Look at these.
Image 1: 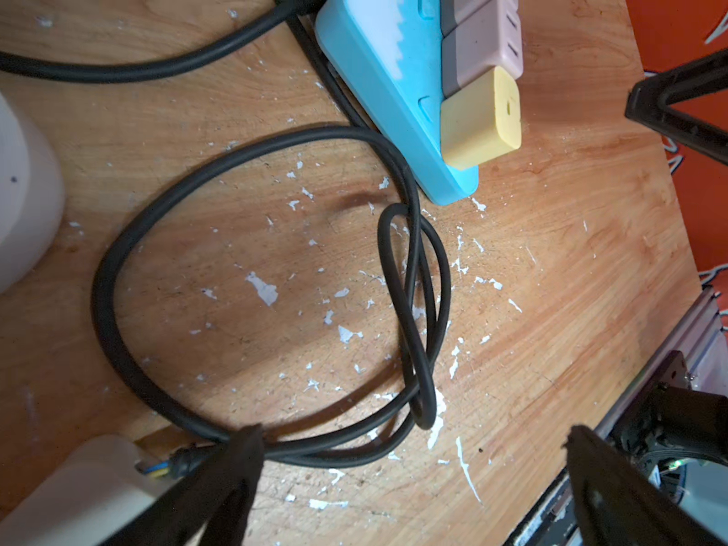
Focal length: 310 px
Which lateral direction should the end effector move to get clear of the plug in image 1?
left
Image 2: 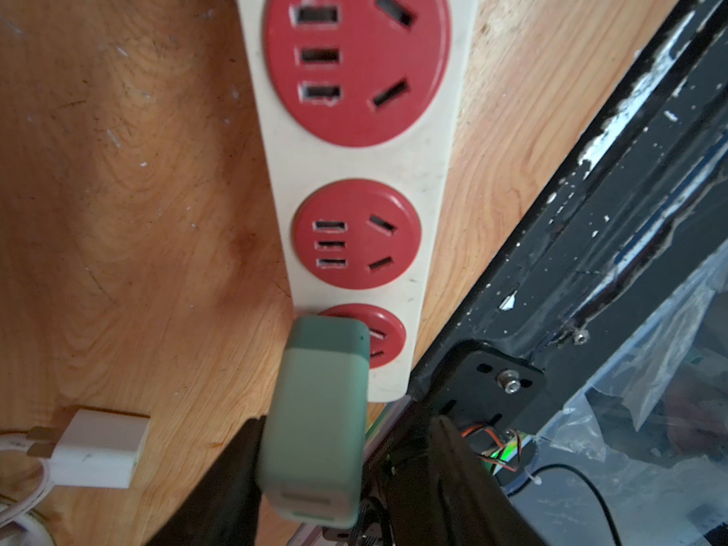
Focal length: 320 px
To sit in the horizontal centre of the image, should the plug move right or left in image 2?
right
